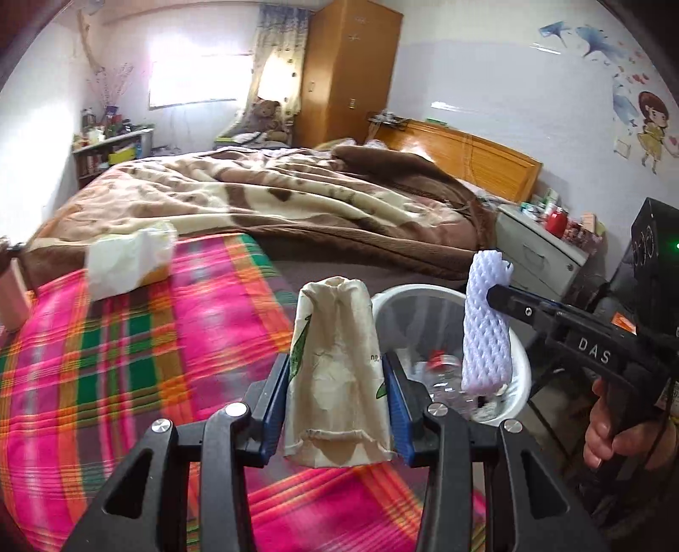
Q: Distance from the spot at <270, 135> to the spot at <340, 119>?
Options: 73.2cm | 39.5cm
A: 73.2cm
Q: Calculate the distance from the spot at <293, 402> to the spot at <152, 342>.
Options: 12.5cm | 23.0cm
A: 23.0cm
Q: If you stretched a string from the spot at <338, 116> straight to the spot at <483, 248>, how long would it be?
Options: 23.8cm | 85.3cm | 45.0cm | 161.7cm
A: 161.7cm
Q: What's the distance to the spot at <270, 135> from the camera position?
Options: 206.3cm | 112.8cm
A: 206.3cm
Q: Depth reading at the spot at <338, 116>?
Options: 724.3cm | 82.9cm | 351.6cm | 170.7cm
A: 170.7cm
